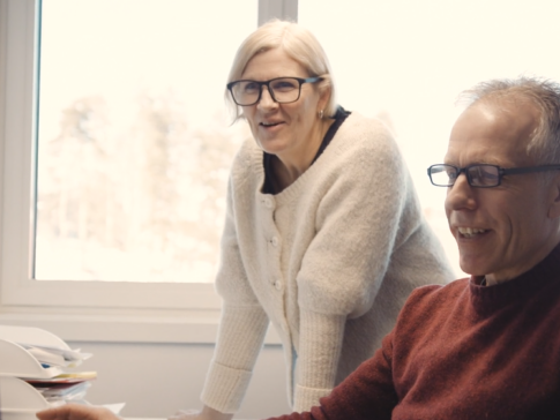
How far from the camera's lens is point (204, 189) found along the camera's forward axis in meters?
2.74

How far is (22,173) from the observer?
108 inches

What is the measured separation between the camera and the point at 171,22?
2.76 m

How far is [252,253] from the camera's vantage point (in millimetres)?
1782

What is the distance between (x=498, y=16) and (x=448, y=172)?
70.9 inches

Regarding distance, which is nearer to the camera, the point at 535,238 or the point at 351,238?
the point at 535,238

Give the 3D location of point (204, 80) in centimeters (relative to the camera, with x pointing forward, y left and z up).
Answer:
(274, 26, 45)

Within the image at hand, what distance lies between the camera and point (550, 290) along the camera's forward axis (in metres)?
1.04

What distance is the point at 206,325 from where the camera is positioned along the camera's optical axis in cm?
249

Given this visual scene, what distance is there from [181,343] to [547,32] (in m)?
1.67

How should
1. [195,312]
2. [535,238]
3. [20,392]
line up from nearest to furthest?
1. [535,238]
2. [20,392]
3. [195,312]

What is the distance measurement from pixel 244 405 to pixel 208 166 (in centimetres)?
82

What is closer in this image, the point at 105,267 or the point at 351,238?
the point at 351,238

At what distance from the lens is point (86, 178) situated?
2.75 m

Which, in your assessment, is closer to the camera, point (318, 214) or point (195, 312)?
point (318, 214)

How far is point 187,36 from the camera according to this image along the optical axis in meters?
2.75

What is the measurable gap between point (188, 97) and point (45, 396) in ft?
4.77

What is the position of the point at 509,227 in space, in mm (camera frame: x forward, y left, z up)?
(1092, -326, -25)

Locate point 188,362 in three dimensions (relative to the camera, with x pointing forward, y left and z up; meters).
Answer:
(2.51, 0.29, -0.49)

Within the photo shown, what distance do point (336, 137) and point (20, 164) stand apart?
4.93 feet

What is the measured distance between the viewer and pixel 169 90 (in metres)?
2.74

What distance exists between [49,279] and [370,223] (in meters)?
1.61

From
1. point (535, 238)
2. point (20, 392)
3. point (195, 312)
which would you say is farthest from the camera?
point (195, 312)
